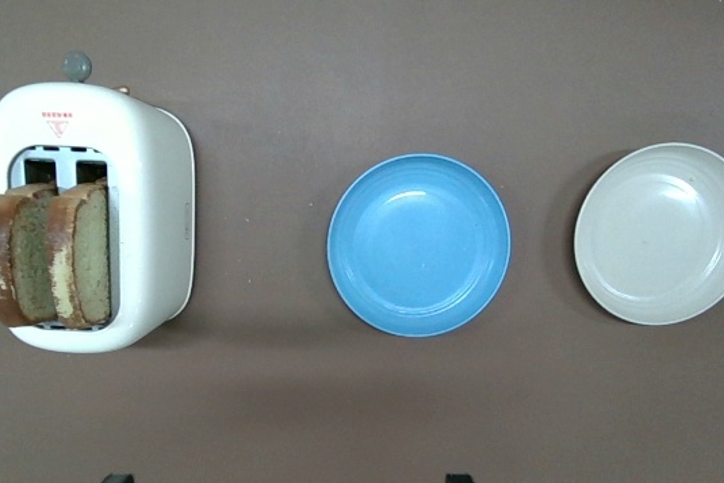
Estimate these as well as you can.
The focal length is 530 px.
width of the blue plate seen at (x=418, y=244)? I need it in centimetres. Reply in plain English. For the blue plate seen at (x=418, y=244), the width is 20.0 centimeters.
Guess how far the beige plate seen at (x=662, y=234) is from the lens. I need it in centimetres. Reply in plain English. The range from the camera to the beige plate seen at (x=662, y=234) is 58.2 centimeters.
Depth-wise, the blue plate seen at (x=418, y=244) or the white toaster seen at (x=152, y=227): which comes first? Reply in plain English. When the blue plate seen at (x=418, y=244) and the white toaster seen at (x=152, y=227) are compared by distance to the camera, the closer is the white toaster.
